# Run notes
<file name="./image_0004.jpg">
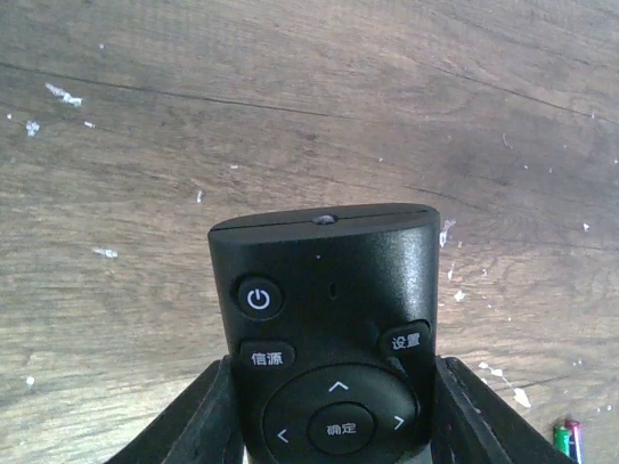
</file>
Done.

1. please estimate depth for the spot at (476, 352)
about 31.3 centimeters
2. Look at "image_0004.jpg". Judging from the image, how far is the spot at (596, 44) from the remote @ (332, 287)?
about 47.2 centimeters
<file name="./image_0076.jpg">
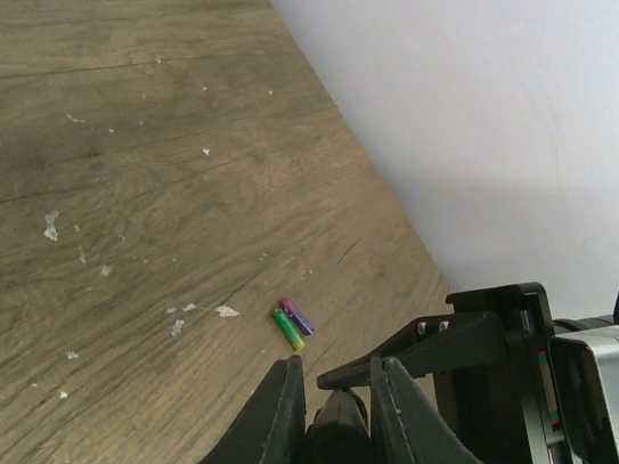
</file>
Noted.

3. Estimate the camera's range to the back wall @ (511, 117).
about 64.7 centimeters
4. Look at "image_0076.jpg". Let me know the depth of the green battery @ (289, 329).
about 42.0 centimeters
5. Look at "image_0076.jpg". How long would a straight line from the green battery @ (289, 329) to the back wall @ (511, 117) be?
about 47.3 centimeters
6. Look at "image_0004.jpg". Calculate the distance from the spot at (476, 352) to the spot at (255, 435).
about 26.5 centimeters
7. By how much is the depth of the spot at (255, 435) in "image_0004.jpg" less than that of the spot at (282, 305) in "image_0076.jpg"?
34.8 centimeters
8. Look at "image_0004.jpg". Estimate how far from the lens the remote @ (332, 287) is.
about 7.5 centimeters
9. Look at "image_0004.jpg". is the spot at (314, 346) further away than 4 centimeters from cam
yes
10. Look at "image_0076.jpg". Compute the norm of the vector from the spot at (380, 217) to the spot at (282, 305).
about 27.5 centimeters
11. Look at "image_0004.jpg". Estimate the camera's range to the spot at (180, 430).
about 6.6 centimeters
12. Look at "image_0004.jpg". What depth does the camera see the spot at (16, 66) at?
about 19.1 centimeters
